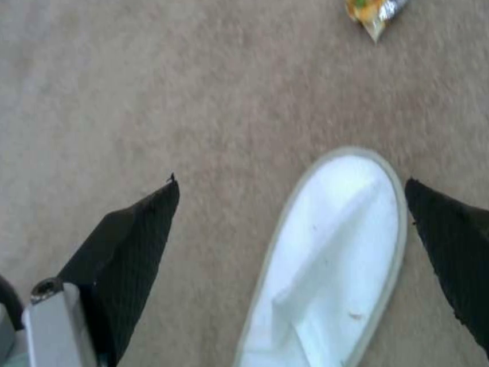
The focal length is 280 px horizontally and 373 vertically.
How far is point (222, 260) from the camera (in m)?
0.297
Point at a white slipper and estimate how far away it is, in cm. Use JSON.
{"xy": [327, 281], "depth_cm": 23.2}
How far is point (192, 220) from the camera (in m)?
0.325
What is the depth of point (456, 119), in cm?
25.4
